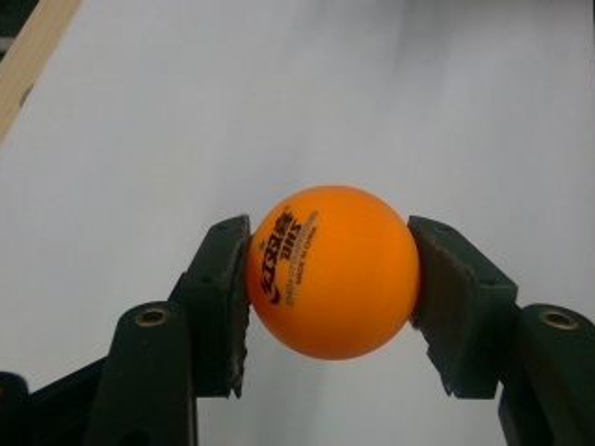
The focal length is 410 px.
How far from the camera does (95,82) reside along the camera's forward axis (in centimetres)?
39.4

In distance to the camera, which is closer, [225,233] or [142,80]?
[225,233]

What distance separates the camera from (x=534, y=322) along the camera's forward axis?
0.202ft

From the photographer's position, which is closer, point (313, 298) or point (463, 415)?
point (313, 298)

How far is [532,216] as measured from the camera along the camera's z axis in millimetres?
267

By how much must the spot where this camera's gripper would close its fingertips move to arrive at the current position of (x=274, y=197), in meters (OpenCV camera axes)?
(-0.026, -0.027, 0.194)

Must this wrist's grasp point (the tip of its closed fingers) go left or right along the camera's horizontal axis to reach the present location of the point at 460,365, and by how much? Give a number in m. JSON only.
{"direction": "right", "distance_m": 0.018}

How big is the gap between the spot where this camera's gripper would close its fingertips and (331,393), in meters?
0.165

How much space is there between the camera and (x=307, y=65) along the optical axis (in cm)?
35.3

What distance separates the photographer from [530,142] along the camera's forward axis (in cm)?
28.7

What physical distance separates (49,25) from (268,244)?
0.531 meters

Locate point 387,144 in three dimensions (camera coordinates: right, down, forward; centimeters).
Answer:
(6.9, -6.0, 30.8)

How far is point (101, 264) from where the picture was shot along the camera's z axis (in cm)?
31.2

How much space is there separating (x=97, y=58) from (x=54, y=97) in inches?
2.29

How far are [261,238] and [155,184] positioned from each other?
277 mm

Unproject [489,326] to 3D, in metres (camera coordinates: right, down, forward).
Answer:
(0.031, 0.017, 0.065)

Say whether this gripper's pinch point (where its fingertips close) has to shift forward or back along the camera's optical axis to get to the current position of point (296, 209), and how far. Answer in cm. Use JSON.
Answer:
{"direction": "back", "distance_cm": 3.5}

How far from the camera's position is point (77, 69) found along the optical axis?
40.6cm

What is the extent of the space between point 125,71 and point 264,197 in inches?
8.28

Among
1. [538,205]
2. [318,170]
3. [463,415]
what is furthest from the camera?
[318,170]

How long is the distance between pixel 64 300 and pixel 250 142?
19.0cm

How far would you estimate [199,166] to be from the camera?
0.332m

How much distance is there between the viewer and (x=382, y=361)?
24.9 cm

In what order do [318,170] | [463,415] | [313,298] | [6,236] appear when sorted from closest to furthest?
[313,298]
[463,415]
[318,170]
[6,236]

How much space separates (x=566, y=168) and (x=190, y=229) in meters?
0.272

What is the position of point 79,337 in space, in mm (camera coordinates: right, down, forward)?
(-160, 84, 292)

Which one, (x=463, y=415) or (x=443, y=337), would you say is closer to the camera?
(x=443, y=337)
